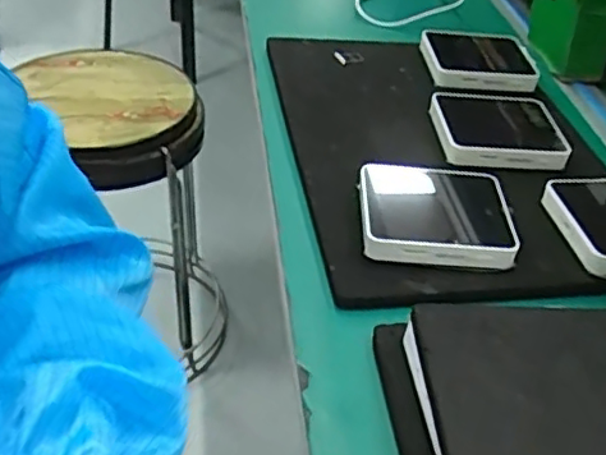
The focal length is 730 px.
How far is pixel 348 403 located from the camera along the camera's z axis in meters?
0.385

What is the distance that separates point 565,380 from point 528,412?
27 millimetres

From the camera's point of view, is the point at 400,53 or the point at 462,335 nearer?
the point at 462,335

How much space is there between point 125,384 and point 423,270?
8.47 inches

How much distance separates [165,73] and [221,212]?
971mm

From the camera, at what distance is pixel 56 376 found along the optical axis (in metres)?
0.274

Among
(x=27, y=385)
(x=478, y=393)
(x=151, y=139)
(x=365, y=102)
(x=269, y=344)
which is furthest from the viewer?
(x=269, y=344)

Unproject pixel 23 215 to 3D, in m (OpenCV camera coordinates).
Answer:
(-0.125, -0.006, 0.341)

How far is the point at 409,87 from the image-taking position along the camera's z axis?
64.0 cm

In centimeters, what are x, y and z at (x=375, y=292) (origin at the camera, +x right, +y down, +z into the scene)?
(4.4, 3.9, 43.6)

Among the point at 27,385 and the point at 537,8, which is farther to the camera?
the point at 537,8

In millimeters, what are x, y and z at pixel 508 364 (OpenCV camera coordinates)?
(102, 68, 357)

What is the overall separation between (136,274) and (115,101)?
744 mm

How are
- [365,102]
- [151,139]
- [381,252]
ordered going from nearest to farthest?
[381,252] < [365,102] < [151,139]

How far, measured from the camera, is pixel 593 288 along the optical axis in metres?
0.460

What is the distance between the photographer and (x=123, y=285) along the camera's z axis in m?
0.379

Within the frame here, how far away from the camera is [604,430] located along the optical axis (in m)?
0.331

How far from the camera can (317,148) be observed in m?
0.549

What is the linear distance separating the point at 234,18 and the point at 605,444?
2.270 metres

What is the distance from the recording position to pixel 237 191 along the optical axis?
6.825 ft

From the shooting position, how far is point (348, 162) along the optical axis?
0.533 metres

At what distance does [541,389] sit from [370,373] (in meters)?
0.094

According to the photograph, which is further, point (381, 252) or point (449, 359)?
point (381, 252)
